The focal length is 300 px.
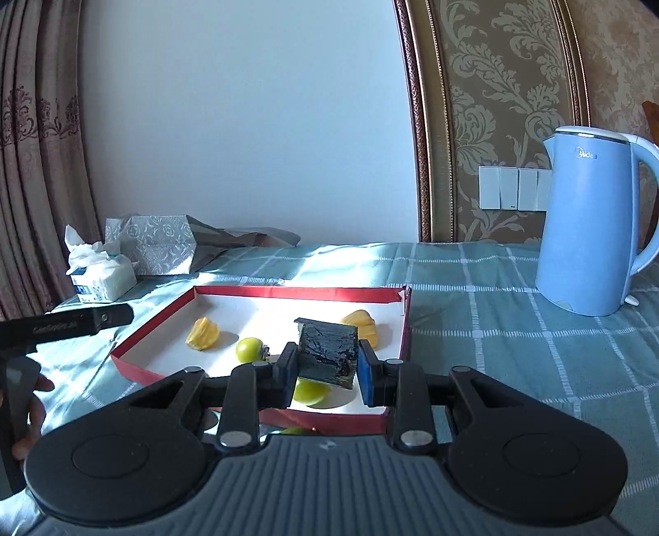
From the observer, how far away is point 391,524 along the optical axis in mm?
35

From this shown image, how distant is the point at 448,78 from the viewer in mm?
484

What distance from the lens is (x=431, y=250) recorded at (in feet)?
1.794

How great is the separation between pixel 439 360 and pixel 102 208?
1332 millimetres

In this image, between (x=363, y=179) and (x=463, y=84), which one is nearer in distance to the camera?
(x=463, y=84)

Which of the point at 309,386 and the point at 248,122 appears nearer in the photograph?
the point at 309,386

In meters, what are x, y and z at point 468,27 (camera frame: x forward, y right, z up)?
(0.419, 0.286, 0.497)

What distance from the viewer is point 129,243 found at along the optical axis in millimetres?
578

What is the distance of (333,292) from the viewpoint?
0.381m

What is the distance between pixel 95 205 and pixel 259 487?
1.429 metres

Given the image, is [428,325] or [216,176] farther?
[216,176]

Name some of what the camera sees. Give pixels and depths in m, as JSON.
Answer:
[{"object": "checked cloth", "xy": [515, 330], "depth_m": 0.299}]

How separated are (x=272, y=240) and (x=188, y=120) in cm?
46.3

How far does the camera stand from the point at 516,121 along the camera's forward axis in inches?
18.73

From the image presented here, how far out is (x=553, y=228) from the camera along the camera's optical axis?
323 mm

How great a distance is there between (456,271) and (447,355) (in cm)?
20.3

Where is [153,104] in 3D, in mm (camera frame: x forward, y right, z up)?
(770, -558, 548)

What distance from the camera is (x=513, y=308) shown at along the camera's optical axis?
336mm
